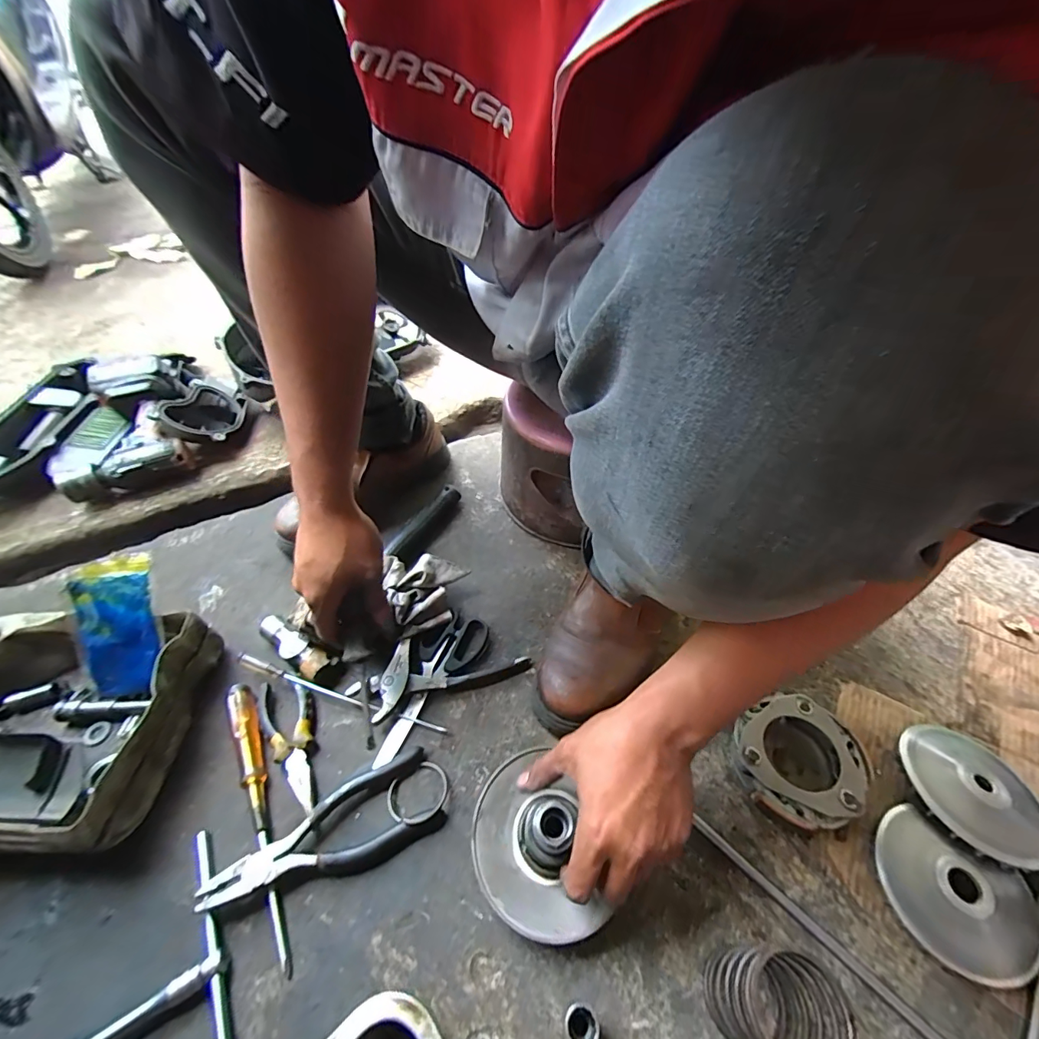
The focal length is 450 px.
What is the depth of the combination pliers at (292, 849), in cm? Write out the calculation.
Edge pixels: (206, 913), (443, 770)
Real size across the view ≈ 24.3 cm
Size in the image = √((443 - 206)² + (913 - 770)²) = 277 px
Depth = focal length · real size / size in the image = 450 · 24.3 / 277 = 39.5 cm
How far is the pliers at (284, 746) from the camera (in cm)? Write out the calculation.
Edge pixels: (303, 687), (306, 815)
Real size across the view ≈ 12.8 cm
Size in the image = √((306 - 303)² + (815 - 687)²) = 128 px
Depth = focal length · real size / size in the image = 450 · 12.8 / 128 = 45.0 cm
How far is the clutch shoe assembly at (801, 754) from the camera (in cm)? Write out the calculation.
Edge pixels: (733, 765), (870, 765)
Real size across the view ≈ 12.9 cm
Size in the image = 870 - 733 = 137 px
Depth = focal length · real size / size in the image = 450 · 12.9 / 137 = 42.4 cm
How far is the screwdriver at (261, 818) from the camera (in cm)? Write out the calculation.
Edge pixels: (238, 684), (290, 979)
Real size across the view ≈ 27.6 cm
Size in the image = √((290 - 238)² + (979 - 684)²) = 300 px
Depth = focal length · real size / size in the image = 450 · 27.6 / 300 = 41.4 cm
